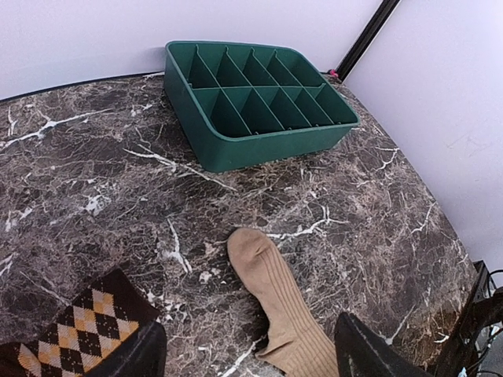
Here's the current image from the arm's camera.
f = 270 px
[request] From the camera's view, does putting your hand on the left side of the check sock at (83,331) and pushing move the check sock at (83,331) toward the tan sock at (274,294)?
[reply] yes
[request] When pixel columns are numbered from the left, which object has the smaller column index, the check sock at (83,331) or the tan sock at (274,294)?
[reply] the check sock
